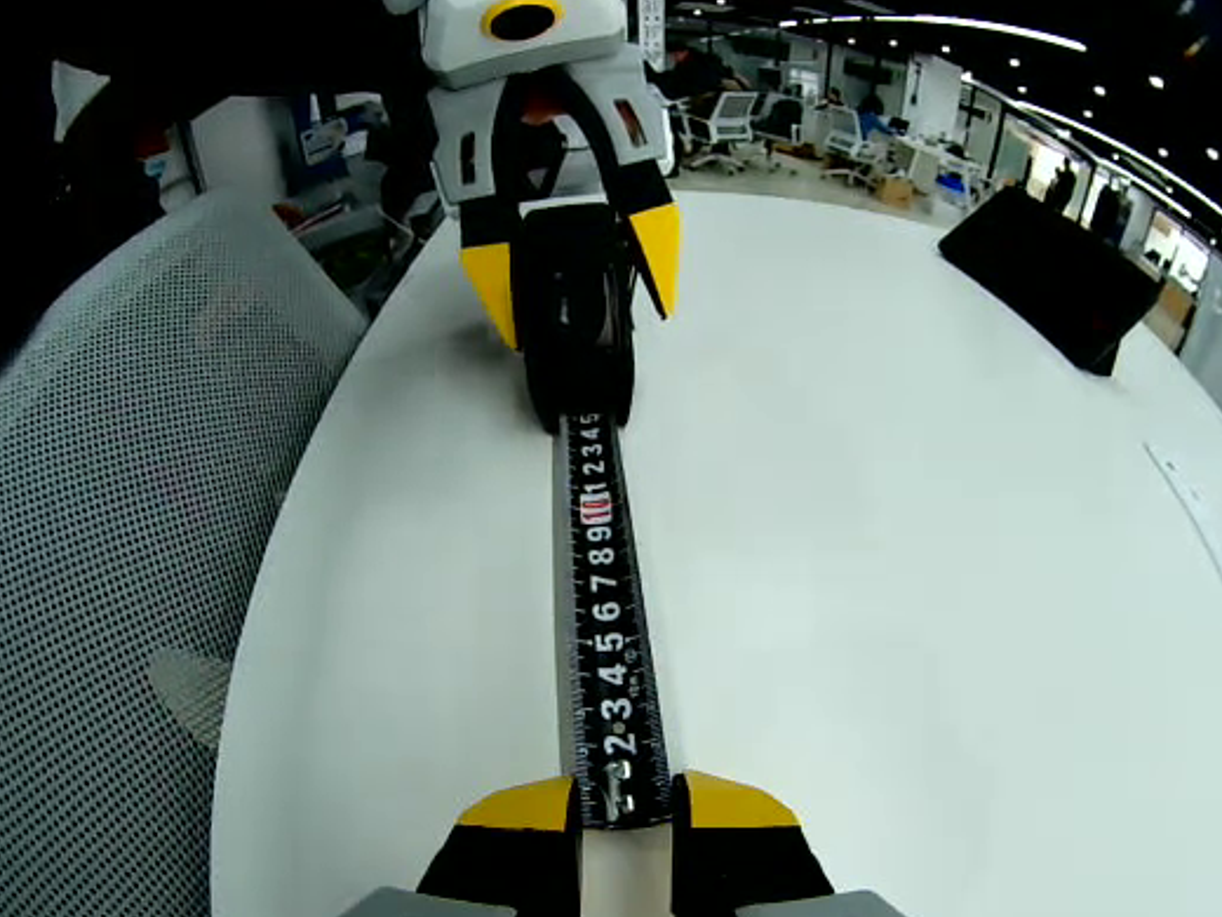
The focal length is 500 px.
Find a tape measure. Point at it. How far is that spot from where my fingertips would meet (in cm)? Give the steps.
Where the fingertips would meet: at (642, 758), depth ≈ 12.5 cm
Tape measure: at (619, 762), depth ≈ 11.6 cm
Ahead = object depth - fingertip depth = 11.6 - 12.5 = -0.9 cm
Right of the fingertips ≈ -0.6 cm
Down from the fingertips ≈ -0.3 cm
Straight-line distance = sqrt(ahead^2 + right^2 + down^2) = sqrt((-0.9)^2 + (-0.6)^2 + (-0.3)^2) = 1.1 cm
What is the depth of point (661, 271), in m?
0.194
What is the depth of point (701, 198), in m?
0.443
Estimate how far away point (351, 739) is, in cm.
13.2
